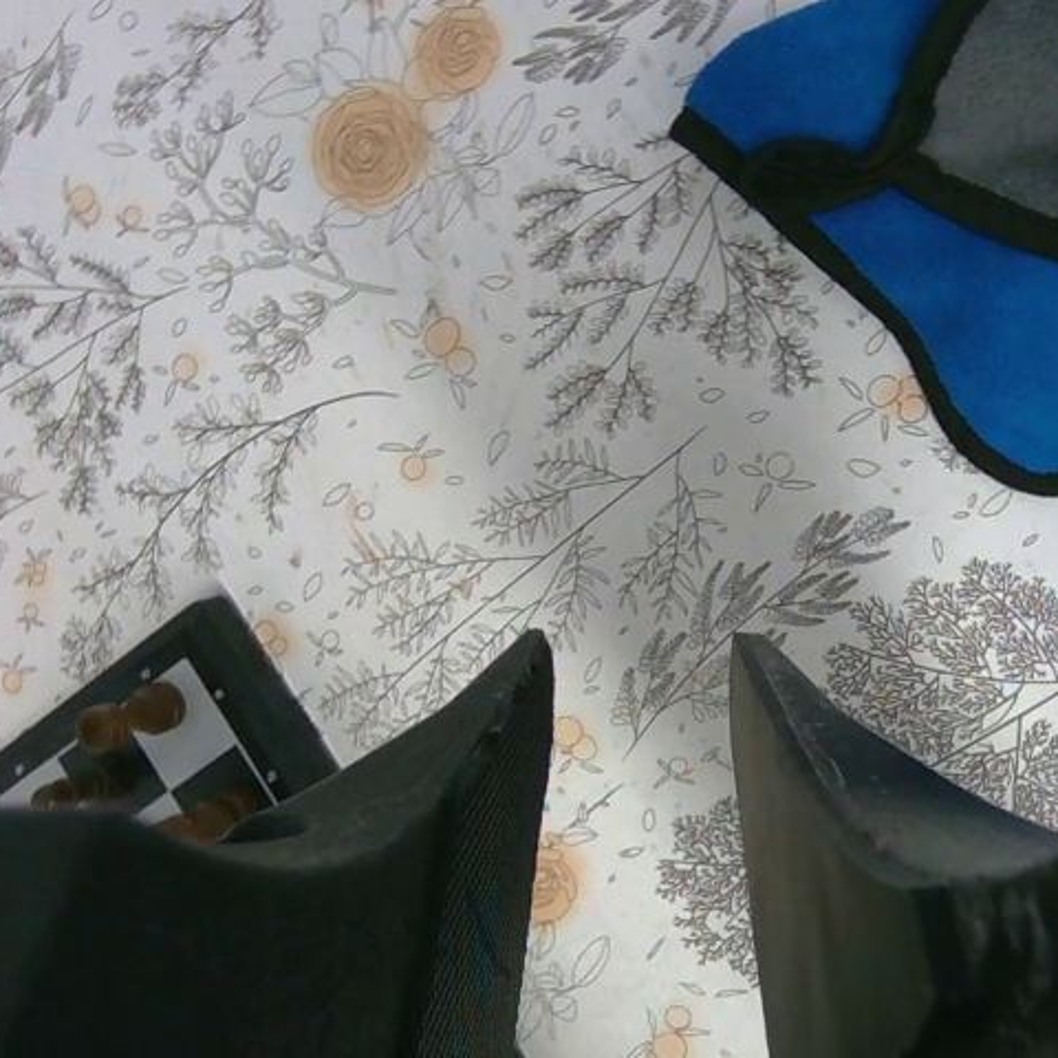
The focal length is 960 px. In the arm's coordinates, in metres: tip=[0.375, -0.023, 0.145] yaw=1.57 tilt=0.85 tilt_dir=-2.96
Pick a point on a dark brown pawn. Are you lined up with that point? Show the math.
Dark brown pawn: at (155, 706)
Where the gripper would land if lowered vertically: (745, 579)
Gap right in the picture ≈ -0.184 m
Gap up in the picture ≈ -0.039 m
Picture right, in the arm's axes = (cos(yaw), sin(yaw)) = (cos(1.57), sin(1.57)) = (0.001, 1.000)
Picture up, in the arm's axes = (-sin(yaw), cos(yaw)) = (-1.000, 0.001)
Move = gap right * picture right + gap up * picture up = -0.184 * (0.001, 1.000) + (-0.039) * (-1.000, 0.001) = (0.039, -0.184) m
Target = tip + move = (0.375, -0.023) + (0.039, -0.184) = (0.414, -0.207) m
Length of the move = sqrt(0.039^2 + (-0.184)^2) = 0.188 m
Lined up (within 0.02 m)? 0.188 >= 0.02, so no
